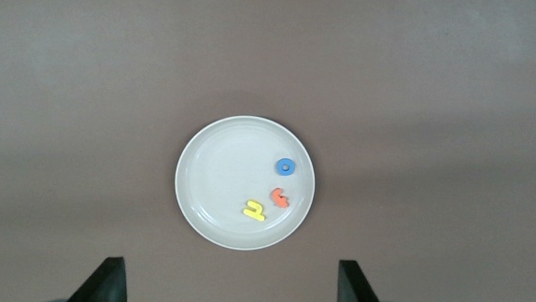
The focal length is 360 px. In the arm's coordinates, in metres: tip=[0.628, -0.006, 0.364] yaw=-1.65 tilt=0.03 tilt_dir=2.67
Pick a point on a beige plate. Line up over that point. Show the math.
Beige plate: at (218, 172)
Going straight down, the gripper lands at: (251, 141)
Offset right in the image ≈ -0.050 m
Offset up in the image ≈ -0.045 m
Image right, in the arm's axes = (cos(yaw), sin(yaw)) = (cos(-1.65), sin(-1.65)) = (-0.079, -0.997)
Image up, in the arm's axes = (-sin(yaw), cos(yaw)) = (0.997, -0.079)
Move = offset right * image right + offset up * image up = -0.050 * (-0.079, -0.997) + (-0.045) * (0.997, -0.079) = (-0.041, 0.053) m
Target = tip + move = (0.628, -0.006) + (-0.041, 0.053) = (0.587, 0.047) m
Distance to move = sqrt((-0.041)^2 + 0.053^2) = 0.067 m
Lined up to begin with (within 0.02 m)? 0.067 >= 0.02, so no
